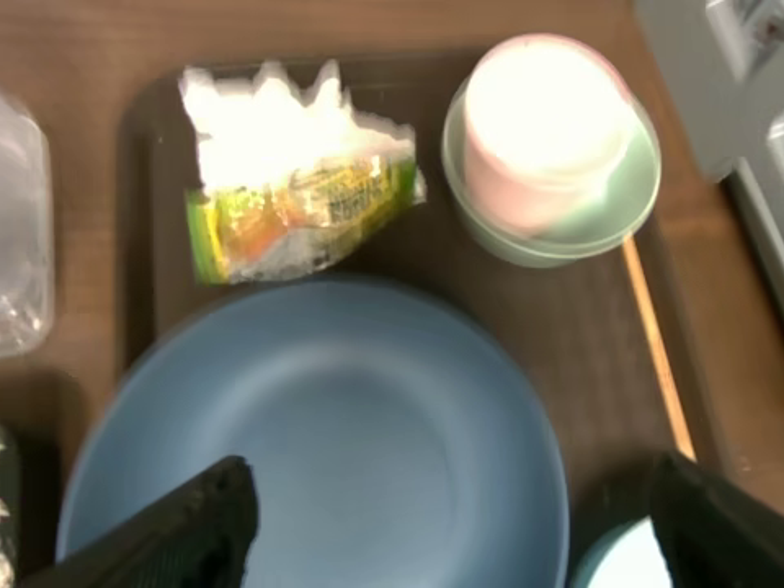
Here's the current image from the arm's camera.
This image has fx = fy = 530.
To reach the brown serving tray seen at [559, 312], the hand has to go right.
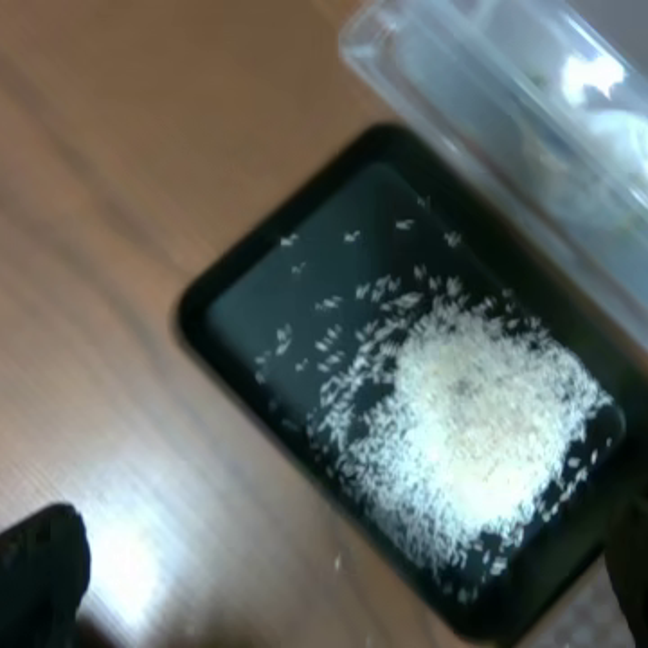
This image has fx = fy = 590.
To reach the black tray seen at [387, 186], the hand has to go right.
